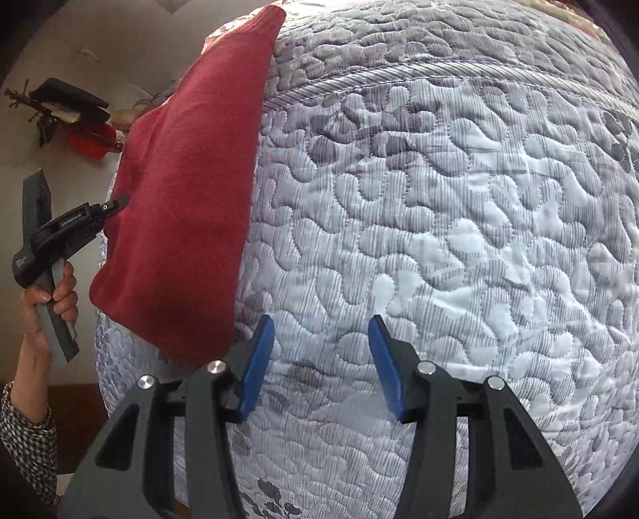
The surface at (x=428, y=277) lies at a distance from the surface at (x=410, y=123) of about 0.219 meters.
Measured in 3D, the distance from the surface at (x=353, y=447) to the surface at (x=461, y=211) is 0.394 meters.
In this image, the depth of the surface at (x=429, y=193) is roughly 0.291 meters.
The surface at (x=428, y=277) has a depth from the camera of 0.289 meters.
